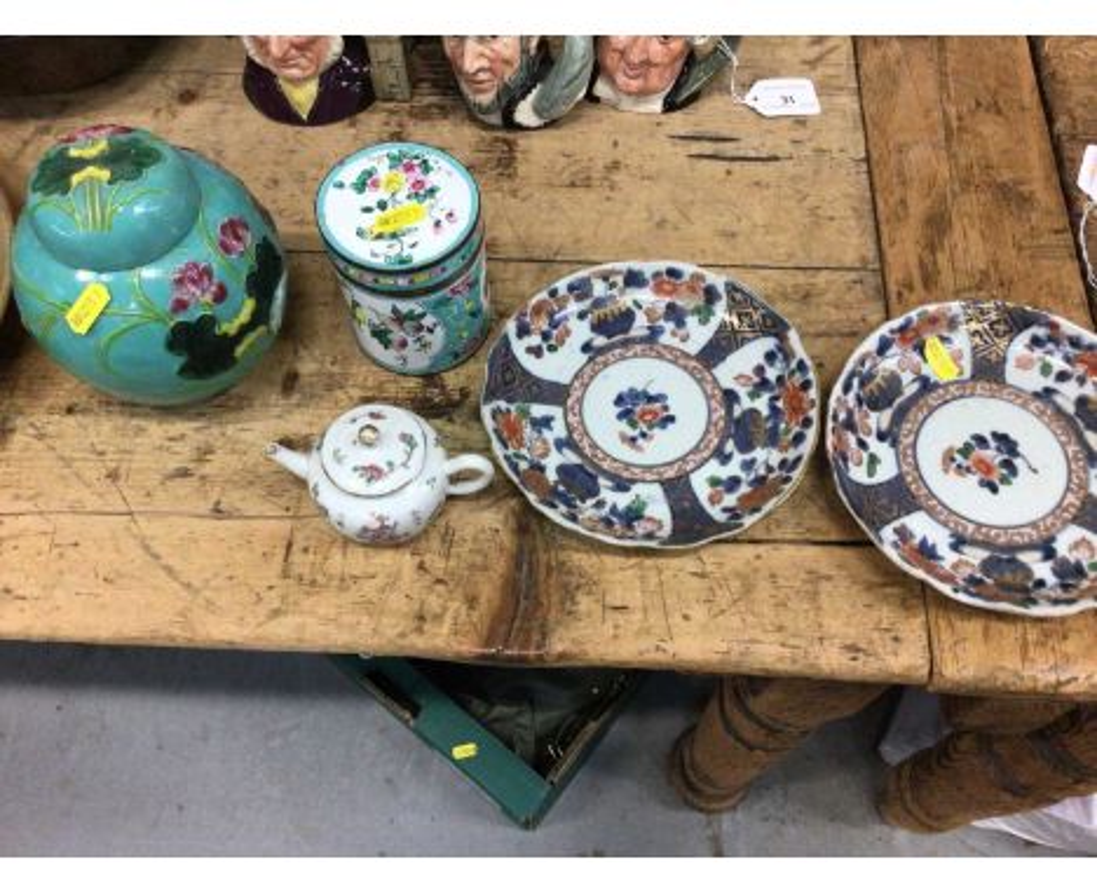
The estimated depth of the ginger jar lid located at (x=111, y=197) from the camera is 0.917 metres.
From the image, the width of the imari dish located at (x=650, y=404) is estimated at 0.239 metres.
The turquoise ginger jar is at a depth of 0.942 metres.
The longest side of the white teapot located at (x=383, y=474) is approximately 0.148 metres.
